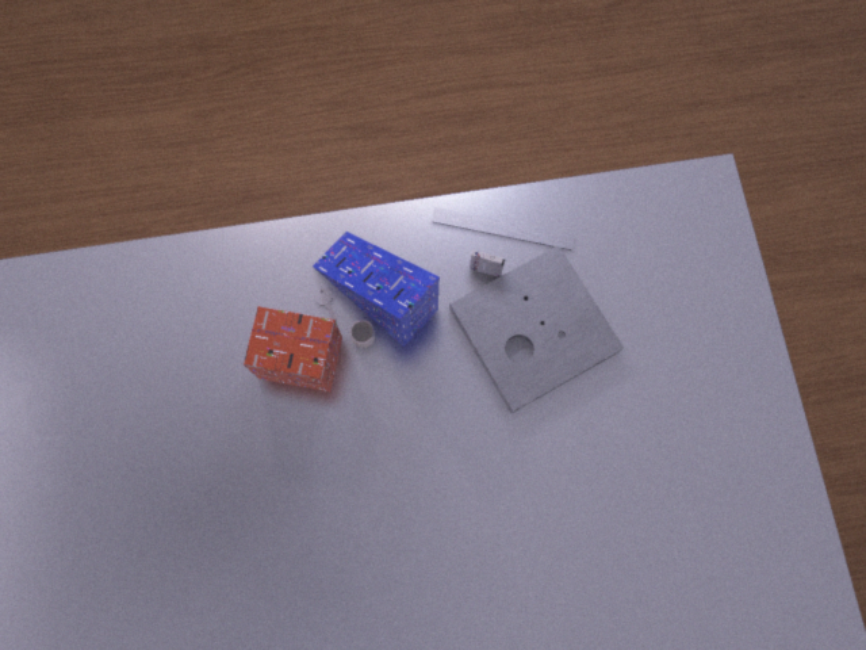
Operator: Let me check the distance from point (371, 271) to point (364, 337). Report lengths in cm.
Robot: 9
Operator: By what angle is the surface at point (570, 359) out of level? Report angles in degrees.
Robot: 0
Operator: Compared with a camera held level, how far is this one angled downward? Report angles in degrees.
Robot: 75
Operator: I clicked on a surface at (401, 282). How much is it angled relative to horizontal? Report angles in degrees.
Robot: 40
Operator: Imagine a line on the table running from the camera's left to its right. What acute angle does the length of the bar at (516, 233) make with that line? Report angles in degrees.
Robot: 12
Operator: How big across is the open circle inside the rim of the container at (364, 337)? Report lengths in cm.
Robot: 3
